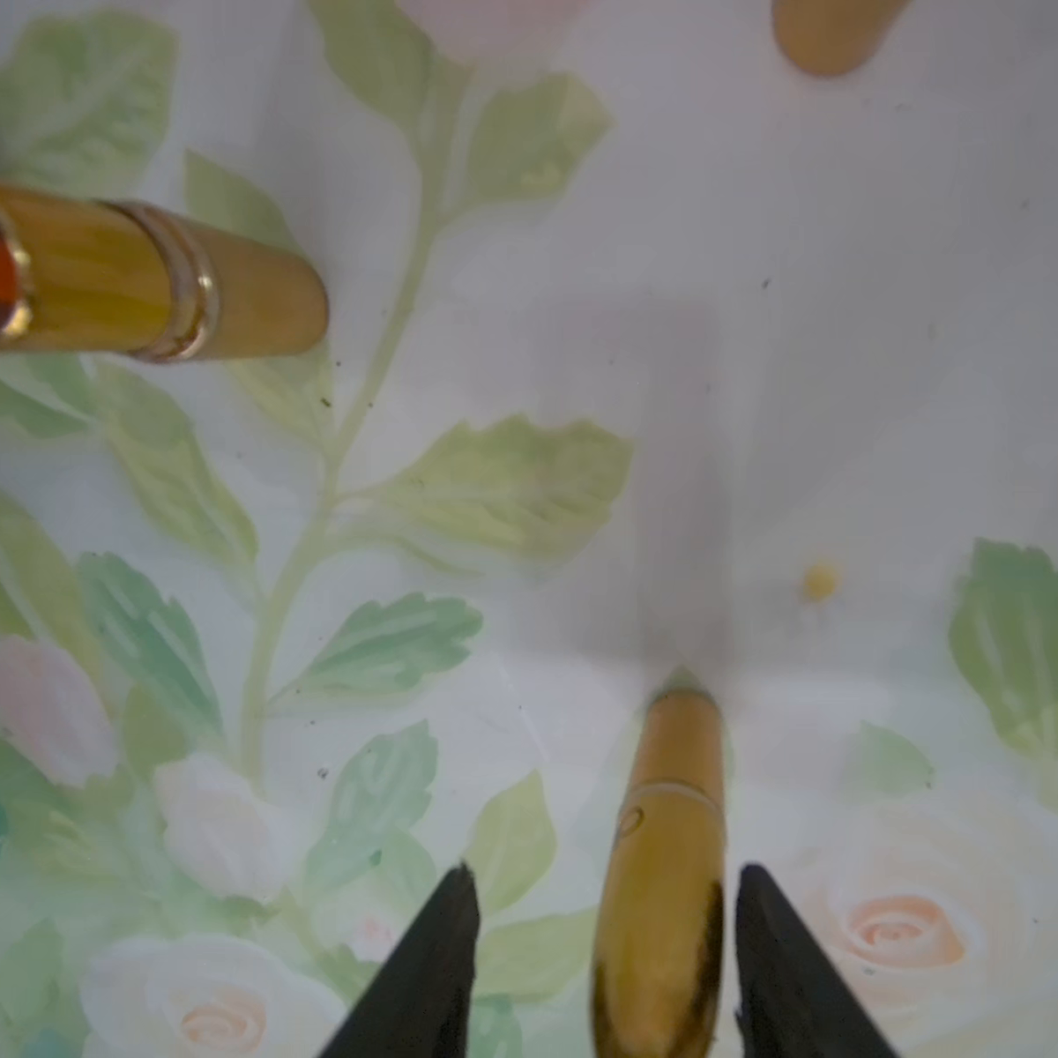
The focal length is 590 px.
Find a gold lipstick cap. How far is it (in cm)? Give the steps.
Pixel: (122, 277)
Endpoints: (82, 349), (111, 203)
Span in the image = √((111 - 82)² + (349 - 203)²) = 149 px
True span ≈ 1.8 cm
Distance = focal length × true span / span in the image = 590 × 1.8 / 149 = 7.1 cm
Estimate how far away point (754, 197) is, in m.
0.104
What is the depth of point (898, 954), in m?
0.155
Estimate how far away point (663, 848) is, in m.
0.090
